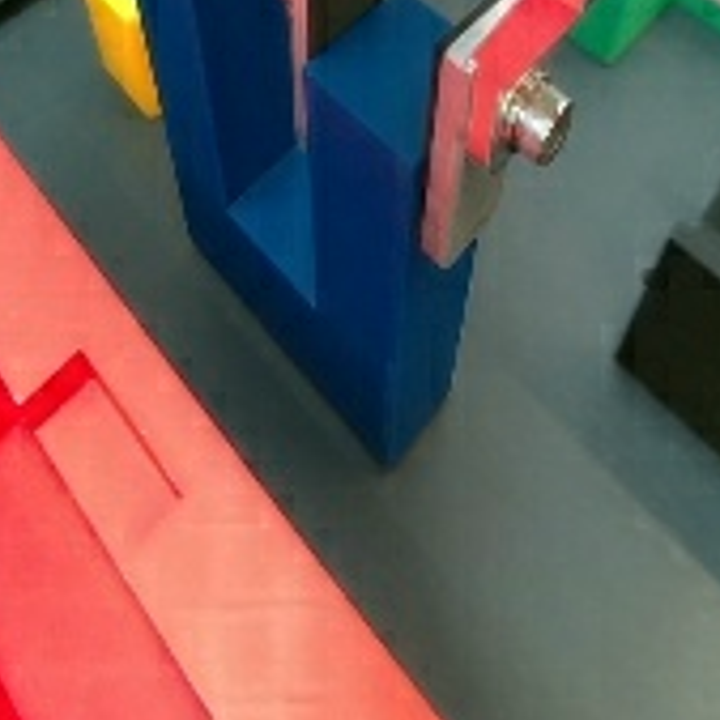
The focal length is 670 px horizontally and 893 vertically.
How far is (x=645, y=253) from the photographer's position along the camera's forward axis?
0.811 feet

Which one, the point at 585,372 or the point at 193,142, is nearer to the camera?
the point at 193,142

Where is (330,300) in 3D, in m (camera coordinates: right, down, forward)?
(-0.008, -0.012, 0.182)

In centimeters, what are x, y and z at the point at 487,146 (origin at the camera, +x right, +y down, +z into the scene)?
(2.2, -2.7, 11.2)

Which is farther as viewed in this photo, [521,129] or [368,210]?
[368,210]

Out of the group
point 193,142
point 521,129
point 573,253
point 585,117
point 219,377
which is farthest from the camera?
point 585,117

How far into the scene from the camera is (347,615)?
0.453 feet

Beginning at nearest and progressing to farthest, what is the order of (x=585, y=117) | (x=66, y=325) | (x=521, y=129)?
(x=521, y=129) < (x=66, y=325) < (x=585, y=117)

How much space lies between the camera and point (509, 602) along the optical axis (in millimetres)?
194

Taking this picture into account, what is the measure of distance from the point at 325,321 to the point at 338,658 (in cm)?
7.7

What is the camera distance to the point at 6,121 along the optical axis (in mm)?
269

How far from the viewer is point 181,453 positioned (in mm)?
151

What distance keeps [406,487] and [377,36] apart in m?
0.11

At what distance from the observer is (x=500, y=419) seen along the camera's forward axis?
218 mm

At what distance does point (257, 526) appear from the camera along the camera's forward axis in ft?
0.48

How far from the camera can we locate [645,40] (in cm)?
29.8

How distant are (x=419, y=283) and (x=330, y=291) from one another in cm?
3.2

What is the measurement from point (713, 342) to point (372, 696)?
0.422 feet

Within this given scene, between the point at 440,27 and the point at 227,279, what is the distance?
0.385 ft

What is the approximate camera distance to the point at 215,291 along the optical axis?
0.24 m

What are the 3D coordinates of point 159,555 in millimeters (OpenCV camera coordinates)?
(-42, 31, 142)

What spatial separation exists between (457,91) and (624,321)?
14.8 centimetres

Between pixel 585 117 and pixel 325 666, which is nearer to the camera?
pixel 325 666
